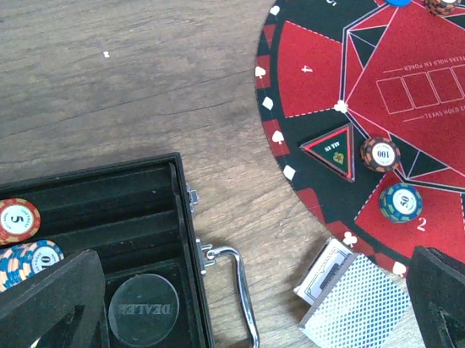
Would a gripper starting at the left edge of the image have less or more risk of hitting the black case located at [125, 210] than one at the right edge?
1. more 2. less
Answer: 1
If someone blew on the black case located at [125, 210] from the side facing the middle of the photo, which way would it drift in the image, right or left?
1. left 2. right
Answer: 1
